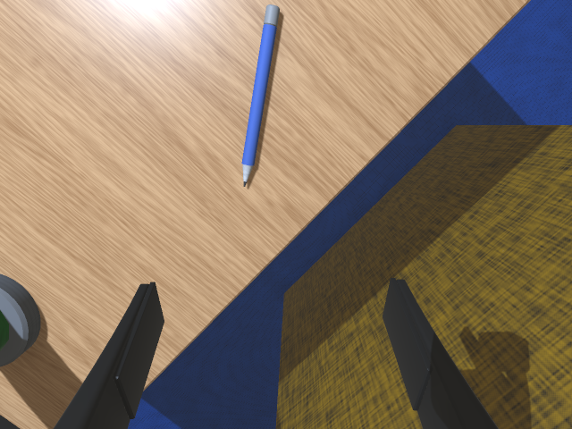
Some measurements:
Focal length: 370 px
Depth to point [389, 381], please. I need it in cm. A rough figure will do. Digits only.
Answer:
56
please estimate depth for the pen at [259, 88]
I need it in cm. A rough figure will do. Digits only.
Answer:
29
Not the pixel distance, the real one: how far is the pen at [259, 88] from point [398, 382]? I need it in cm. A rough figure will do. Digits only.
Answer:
47
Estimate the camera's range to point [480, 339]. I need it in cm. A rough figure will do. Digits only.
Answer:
48
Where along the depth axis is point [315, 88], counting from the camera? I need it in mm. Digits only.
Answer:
300
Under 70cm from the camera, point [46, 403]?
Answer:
yes
